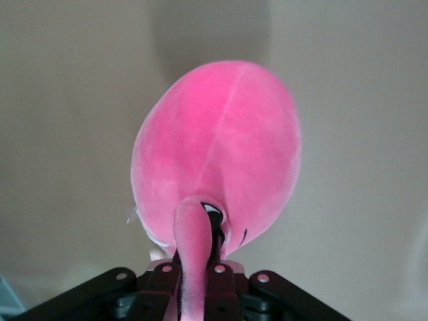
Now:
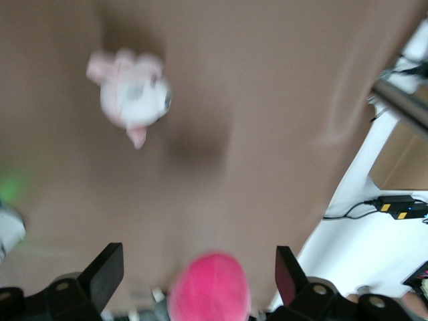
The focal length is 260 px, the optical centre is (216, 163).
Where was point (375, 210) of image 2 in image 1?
out of view
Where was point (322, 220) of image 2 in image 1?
out of view
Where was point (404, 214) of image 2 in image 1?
out of view
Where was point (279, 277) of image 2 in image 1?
on the gripper
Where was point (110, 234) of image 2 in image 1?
out of view
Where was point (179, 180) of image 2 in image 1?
out of view
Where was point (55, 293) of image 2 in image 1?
on the gripper
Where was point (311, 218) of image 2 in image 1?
out of view
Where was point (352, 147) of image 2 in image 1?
out of view
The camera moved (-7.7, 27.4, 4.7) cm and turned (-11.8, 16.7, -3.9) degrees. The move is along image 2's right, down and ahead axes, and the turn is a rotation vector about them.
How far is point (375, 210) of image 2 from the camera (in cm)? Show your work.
In image 1: out of view, so can't triangulate
Depth ≈ 85.7 cm
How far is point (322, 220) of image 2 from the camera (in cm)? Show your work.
In image 1: out of view, so can't triangulate
Depth ≈ 86.9 cm
